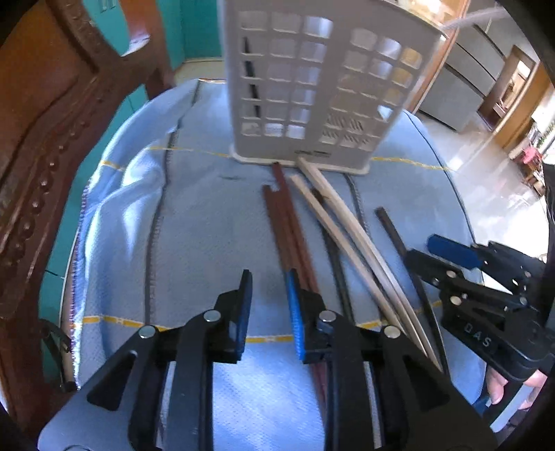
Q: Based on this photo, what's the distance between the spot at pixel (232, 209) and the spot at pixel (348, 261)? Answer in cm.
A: 9.8 cm
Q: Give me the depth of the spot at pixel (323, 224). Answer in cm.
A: 15.8 cm
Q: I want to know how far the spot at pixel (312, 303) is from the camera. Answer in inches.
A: 3.6 in
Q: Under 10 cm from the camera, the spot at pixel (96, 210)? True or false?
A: False
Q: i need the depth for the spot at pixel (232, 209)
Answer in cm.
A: 16.6 cm
